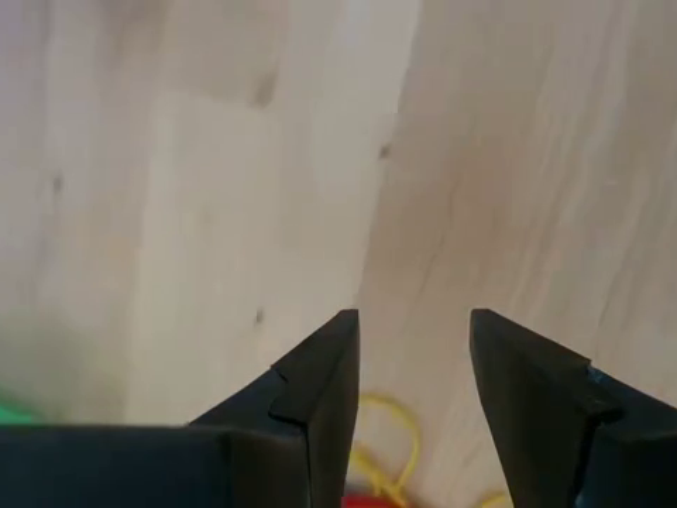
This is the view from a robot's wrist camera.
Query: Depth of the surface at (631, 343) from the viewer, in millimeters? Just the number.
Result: 164
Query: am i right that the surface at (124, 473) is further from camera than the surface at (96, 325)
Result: no
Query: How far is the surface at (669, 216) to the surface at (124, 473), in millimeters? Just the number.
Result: 181
